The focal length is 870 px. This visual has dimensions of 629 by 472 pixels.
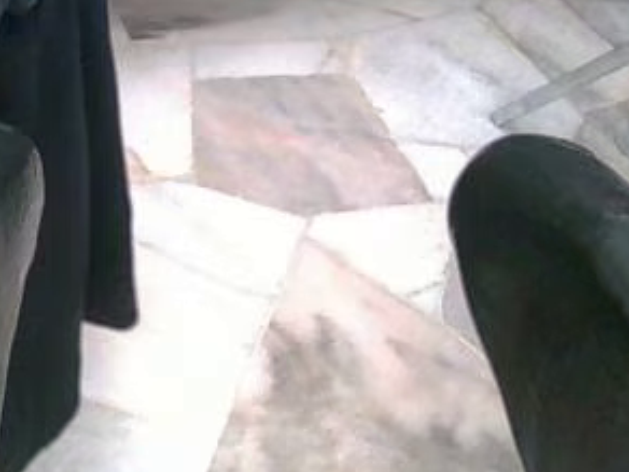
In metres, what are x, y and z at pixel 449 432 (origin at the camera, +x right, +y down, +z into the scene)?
(0.129, 0.193, 0.918)

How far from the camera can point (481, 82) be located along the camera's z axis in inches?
49.90

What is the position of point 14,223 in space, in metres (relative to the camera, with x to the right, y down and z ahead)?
(-0.031, -0.001, 0.087)

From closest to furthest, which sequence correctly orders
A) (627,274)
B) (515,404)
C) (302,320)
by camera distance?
(627,274) → (515,404) → (302,320)

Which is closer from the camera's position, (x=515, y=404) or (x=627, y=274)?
(x=627, y=274)

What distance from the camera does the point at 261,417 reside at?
900mm

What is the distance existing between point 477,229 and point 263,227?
0.96 meters

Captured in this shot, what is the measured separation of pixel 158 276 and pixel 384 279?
259 millimetres

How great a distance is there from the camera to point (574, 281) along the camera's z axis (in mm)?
80

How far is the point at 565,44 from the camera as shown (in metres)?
1.35

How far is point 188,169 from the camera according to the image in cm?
110.5

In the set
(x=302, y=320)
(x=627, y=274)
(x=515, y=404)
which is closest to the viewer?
(x=627, y=274)

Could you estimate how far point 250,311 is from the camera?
97.7 cm

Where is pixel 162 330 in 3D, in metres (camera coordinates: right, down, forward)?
(-0.167, 0.104, 0.949)

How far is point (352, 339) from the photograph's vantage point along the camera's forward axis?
97.1 centimetres

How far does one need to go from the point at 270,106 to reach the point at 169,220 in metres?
0.25

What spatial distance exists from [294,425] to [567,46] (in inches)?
29.93

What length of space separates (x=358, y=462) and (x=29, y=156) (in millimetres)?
827

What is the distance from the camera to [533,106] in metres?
1.21

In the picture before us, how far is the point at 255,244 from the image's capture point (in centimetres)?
103.8

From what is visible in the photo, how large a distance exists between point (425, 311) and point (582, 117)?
16.69 inches

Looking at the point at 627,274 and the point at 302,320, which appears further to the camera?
the point at 302,320

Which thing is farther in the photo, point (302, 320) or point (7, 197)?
point (302, 320)
